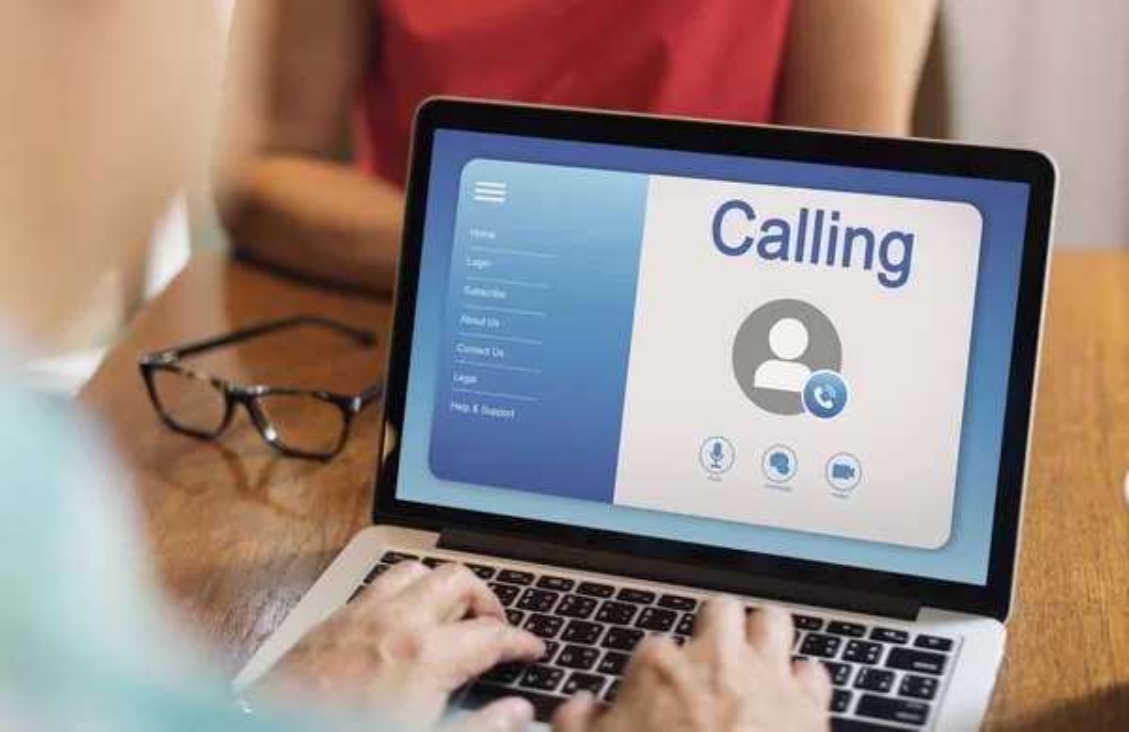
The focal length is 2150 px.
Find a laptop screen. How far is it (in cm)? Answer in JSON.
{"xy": [714, 350], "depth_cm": 100.9}
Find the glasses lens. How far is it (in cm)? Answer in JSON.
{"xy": [303, 422], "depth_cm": 120.8}
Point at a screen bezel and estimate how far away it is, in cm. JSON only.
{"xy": [751, 149], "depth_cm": 101.4}
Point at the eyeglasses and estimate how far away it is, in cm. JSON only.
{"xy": [262, 403], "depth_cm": 123.2}
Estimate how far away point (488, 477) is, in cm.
103.1
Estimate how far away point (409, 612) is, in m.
0.925
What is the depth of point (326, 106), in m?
1.581
